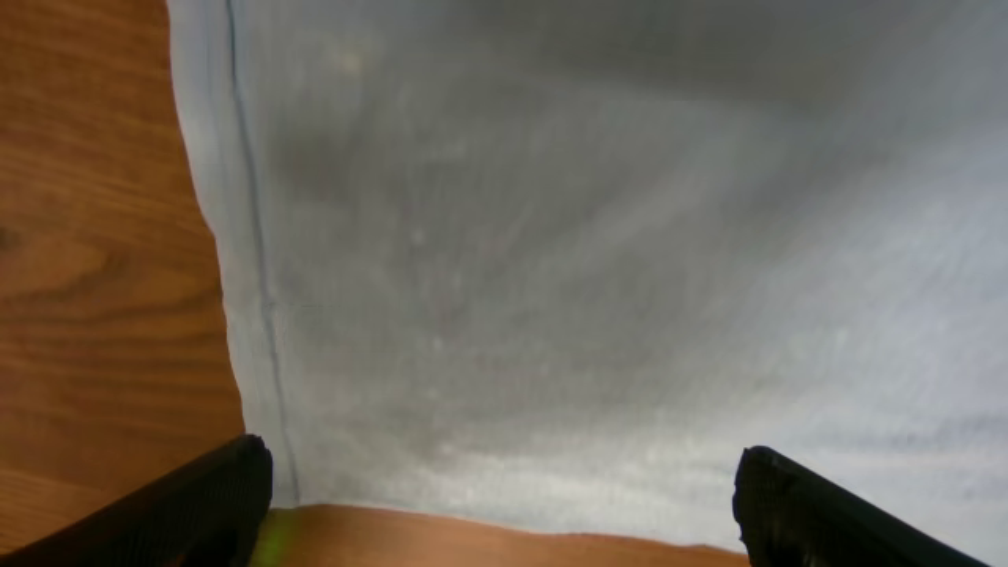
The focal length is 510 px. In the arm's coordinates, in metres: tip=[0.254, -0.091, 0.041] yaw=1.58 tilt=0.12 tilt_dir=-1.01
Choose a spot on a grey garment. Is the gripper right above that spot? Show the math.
Grey garment: pixel (610, 222)
Spot straight below the gripper: (521, 320)
Error right in the picture ≈ 0.020 m
Error up in the picture ≈ 0.030 m
Picture right, in the arm's axes = (cos(yaw), sin(yaw)) = (cos(1.58), sin(1.58)) = (-0.009, 1.000)
Picture up, in the arm's axes = (-sin(yaw), cos(yaw)) = (-1.000, -0.009)
Move = error right × picture right + error up × picture up = 0.020 × (-0.009, 1.000) + 0.030 × (-1.000, -0.009) = (-0.030, 0.020) m
Target = tip + move = (0.254, -0.091) + (-0.030, 0.020) = (0.224, -0.071) m
Length of the move = √((-0.030)² + 0.020²) = 0.036 m
Lined up (within 0.02 m)? 0.036 ≥ 0.02, so no
